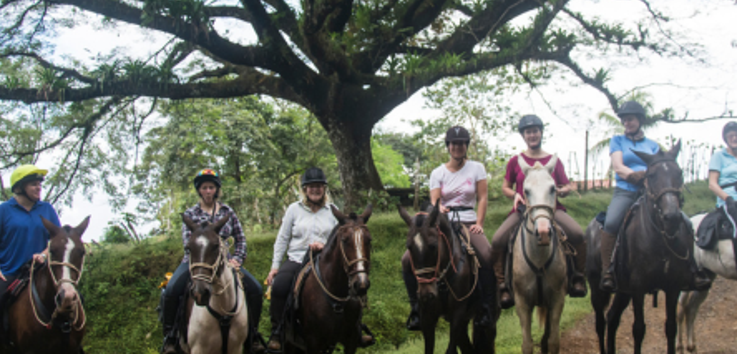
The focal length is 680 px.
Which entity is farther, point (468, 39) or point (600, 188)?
point (600, 188)

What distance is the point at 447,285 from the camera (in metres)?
7.06

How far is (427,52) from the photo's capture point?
1674 cm

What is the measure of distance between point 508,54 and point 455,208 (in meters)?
7.12

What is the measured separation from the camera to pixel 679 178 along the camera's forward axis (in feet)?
22.8

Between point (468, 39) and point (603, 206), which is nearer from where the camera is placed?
point (468, 39)

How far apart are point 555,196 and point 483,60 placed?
752 centimetres

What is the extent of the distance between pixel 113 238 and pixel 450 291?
43.0ft

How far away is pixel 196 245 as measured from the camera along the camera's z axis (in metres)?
6.49

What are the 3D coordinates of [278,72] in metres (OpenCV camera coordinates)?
(-2.04, -2.37, 15.46)

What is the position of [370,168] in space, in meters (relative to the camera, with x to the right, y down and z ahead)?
(0.07, -0.19, 15.89)

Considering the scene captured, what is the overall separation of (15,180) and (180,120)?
13.1 m

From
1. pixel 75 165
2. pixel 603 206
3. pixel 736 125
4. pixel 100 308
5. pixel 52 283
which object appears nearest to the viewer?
pixel 52 283

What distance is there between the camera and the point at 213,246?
6538 millimetres

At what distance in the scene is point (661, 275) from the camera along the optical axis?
7.18 meters

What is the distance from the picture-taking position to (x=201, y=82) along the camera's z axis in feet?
51.3

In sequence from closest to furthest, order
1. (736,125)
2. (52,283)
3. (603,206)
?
(52,283), (736,125), (603,206)

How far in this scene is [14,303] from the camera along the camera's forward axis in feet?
22.3

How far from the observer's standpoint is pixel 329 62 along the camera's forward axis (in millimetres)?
14347

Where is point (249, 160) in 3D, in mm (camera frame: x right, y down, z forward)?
(-3449, -480, 19840)

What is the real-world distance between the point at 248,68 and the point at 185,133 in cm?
399

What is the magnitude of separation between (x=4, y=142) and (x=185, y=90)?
56.9ft

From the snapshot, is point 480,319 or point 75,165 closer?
point 480,319
